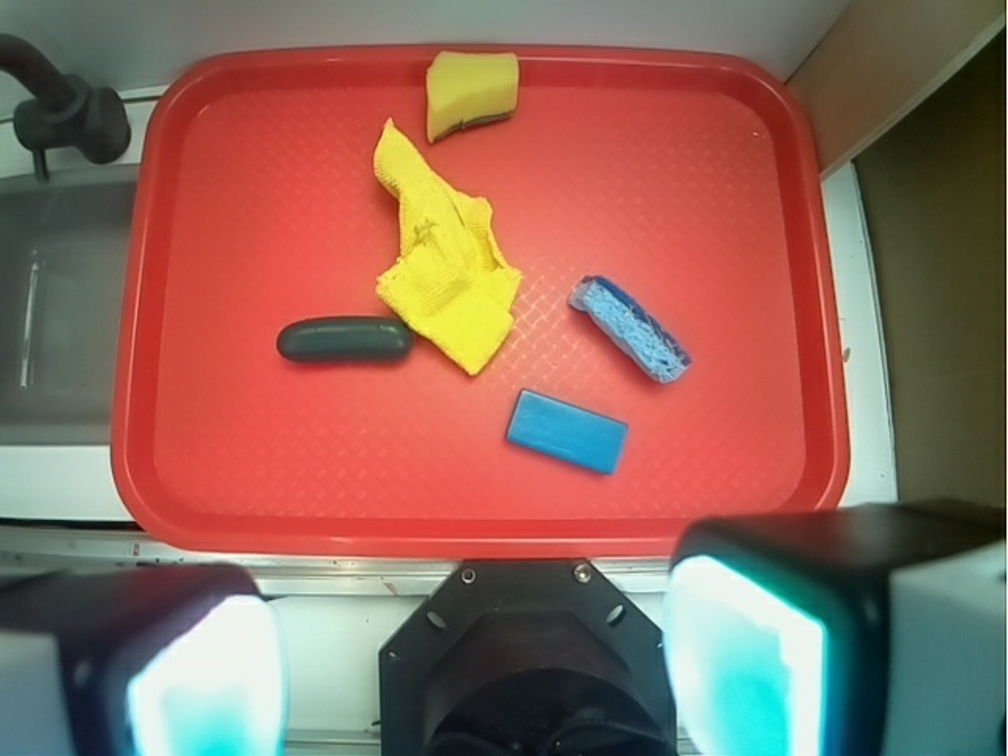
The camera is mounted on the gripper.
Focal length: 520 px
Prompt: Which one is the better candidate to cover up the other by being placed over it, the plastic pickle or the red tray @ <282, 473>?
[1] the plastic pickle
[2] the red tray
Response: 2

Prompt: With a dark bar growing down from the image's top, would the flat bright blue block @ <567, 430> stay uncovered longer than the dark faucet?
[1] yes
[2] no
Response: 1

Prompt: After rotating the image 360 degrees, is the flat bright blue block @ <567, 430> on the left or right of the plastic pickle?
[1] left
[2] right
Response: 2

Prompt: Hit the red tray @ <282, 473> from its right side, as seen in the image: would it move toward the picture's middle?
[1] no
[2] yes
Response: 1

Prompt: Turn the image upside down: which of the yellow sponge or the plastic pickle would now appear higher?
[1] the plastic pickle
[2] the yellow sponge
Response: 1

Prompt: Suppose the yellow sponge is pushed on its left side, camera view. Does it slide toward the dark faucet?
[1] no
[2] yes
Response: 1

